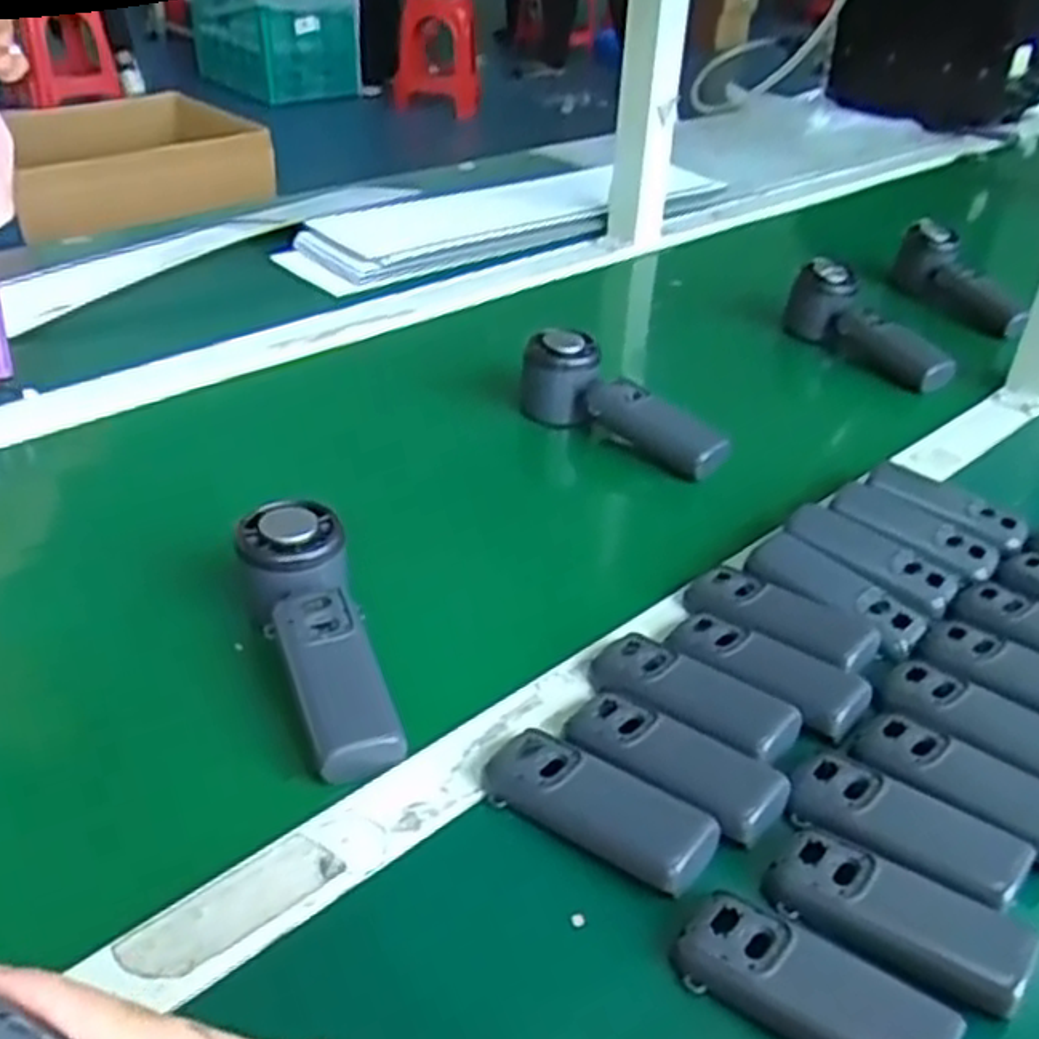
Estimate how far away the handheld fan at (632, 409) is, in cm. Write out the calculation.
Edges: (522, 363), (729, 443)
Physical size ≈ 15.6 cm
Apparent size = √((729 - 522)² + (443 - 363)²) = 222 px
Focal length ≈ 1040 px
Distance = focal length · physical size / apparent size = 1040 · 15.6 / 222 = 73.1 cm
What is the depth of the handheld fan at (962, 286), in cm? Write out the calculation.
Edges: (899, 247), (1027, 314)
Physical size ≈ 13.5 cm
Apparent size = √((1027 - 899)² + (314 - 247)²) = 144 px
Distance = focal length · physical size / apparent size = 1040 · 13.5 / 144 = 97.5 cm
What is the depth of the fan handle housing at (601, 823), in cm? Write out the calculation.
Edges: (496, 752), (707, 866)
Physical size ≈ 10.6 cm
Apparent size = √((707 - 496)² + (866 - 752)²) = 240 px
Distance = focal length · physical size / apparent size = 1040 · 10.6 / 240 = 45.9 cm
